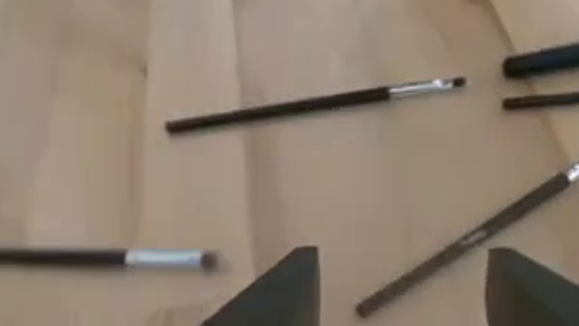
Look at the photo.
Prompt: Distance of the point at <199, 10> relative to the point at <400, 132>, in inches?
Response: 5.6

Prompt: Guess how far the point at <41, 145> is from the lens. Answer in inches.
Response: 11.9

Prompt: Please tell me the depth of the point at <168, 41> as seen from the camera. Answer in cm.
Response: 33.9

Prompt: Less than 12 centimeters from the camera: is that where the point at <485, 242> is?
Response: No

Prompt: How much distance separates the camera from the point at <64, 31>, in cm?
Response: 35.4

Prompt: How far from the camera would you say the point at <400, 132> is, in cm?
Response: 28.1

